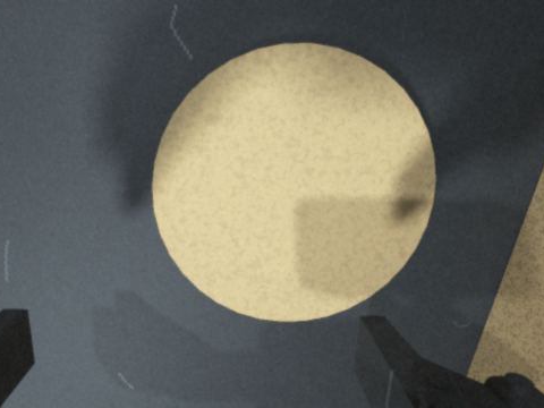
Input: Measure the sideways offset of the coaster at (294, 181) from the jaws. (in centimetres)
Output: Maybe 3.0 cm to the right.
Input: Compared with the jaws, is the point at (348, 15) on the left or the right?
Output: The answer is right.
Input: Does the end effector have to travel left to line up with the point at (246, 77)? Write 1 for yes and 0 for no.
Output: 0
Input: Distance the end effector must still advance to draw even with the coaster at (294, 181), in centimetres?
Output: 3.7 cm more.
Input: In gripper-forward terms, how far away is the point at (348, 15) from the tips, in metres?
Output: 0.042 m forward.
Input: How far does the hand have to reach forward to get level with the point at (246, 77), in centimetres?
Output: 3.7 cm more.
